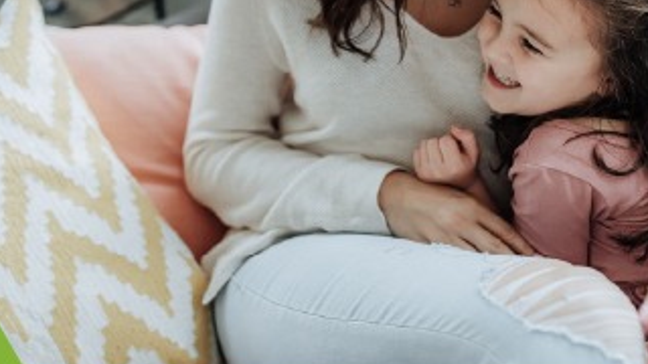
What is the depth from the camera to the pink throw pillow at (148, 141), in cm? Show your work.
Edges: (172, 27), (196, 260)
Physical size across the line of sight ≈ 33.7 cm
Size in the image = √((196 - 172)² + (260 - 27)²) = 234 px
Focal length ≈ 900 px
Depth = focal length × physical size / size in the image = 900 × 33.7 / 234 = 129.6 cm
